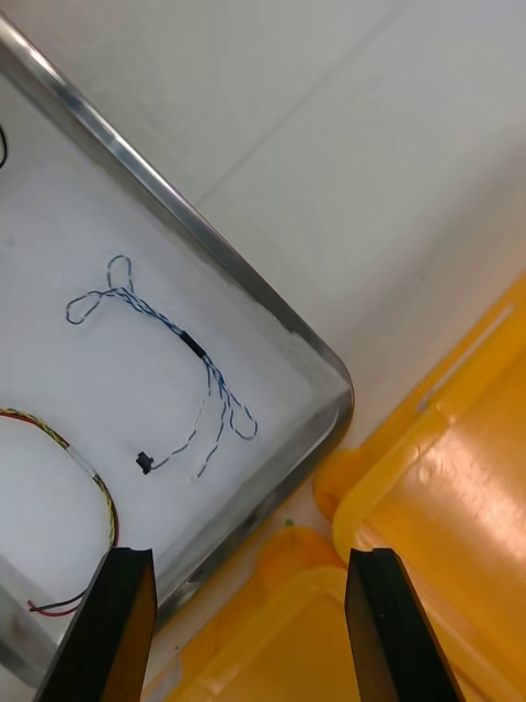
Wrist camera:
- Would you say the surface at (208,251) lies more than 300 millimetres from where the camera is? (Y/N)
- N
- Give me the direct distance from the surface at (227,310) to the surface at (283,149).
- The estimated distance from the surface at (283,149) to the surface at (227,310) is 112 millimetres.
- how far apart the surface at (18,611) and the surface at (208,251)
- Measured in 3D, the distance from the surface at (18,611) to the surface at (208,251) is 245 millimetres.
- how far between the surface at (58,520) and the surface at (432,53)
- The direct distance between the surface at (58,520) and the surface at (432,53) works out to 394 millimetres.
